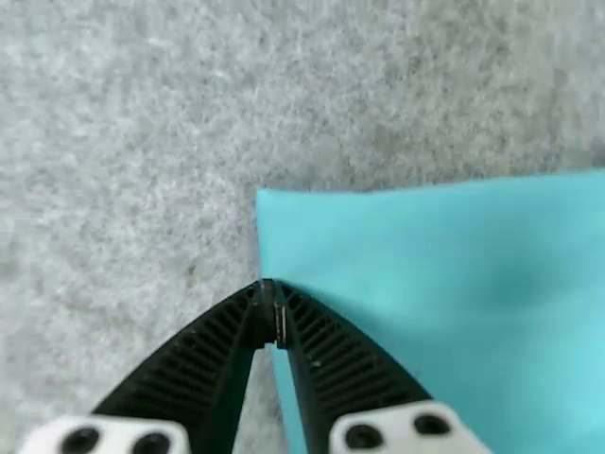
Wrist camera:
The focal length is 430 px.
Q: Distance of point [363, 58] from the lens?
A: Around 124 millimetres.
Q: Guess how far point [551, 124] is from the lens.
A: Somewhere near 133 millimetres.
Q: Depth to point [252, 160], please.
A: Roughly 127 millimetres.
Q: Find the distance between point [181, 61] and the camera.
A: Looks like 120 millimetres.
